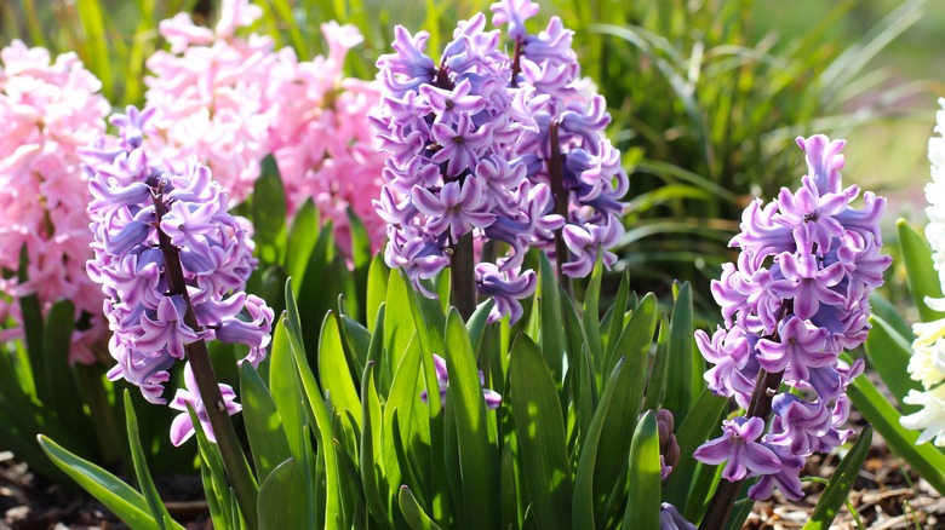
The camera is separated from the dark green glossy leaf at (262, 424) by 632 mm.
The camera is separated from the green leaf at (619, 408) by 643 mm.
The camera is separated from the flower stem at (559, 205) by 680 mm.
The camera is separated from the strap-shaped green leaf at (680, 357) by 691 mm.
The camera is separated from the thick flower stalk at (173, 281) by 594 mm.
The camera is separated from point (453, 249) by 628 mm.
